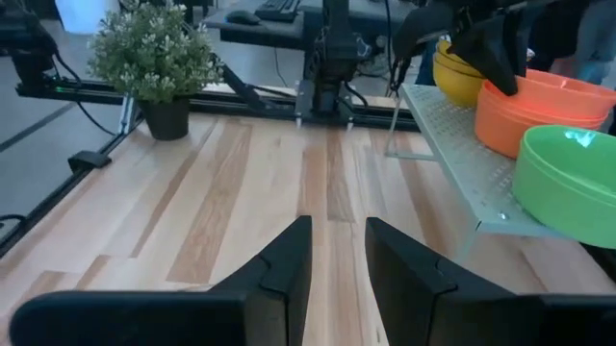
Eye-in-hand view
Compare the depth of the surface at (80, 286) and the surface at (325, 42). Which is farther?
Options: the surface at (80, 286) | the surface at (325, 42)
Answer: the surface at (325, 42)
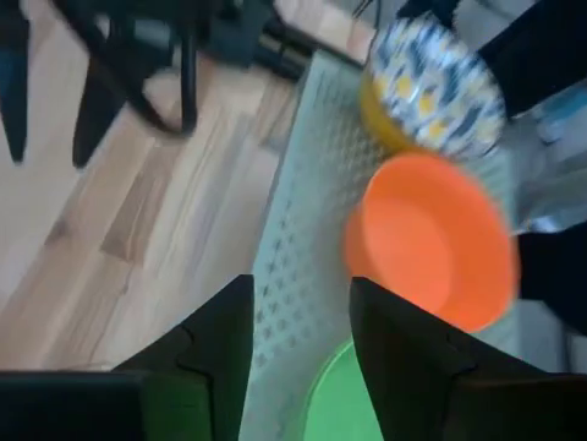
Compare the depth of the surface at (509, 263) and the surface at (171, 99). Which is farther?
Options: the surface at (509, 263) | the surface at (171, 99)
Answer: the surface at (171, 99)
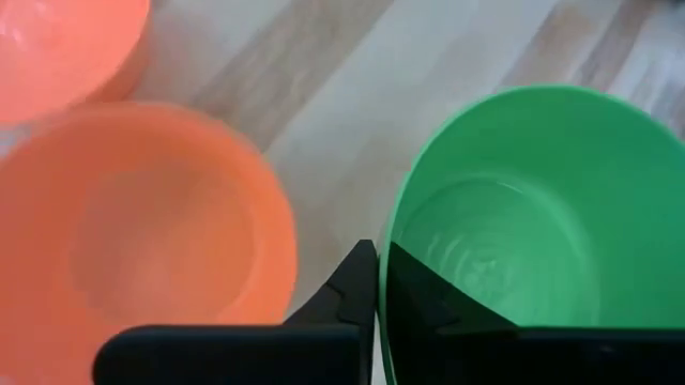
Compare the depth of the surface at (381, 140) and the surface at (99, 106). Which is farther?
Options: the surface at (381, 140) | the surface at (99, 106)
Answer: the surface at (381, 140)
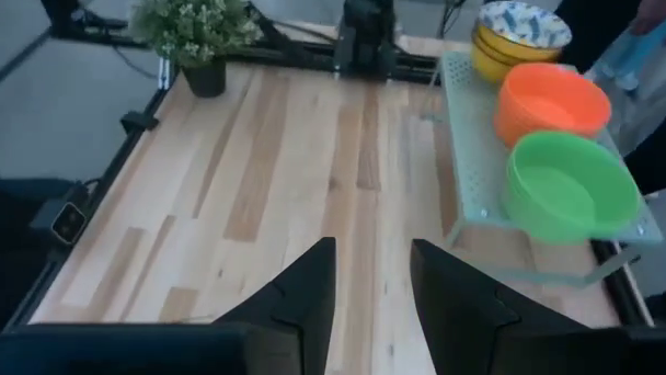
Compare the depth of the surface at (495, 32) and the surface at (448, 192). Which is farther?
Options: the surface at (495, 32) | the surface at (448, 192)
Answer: the surface at (448, 192)
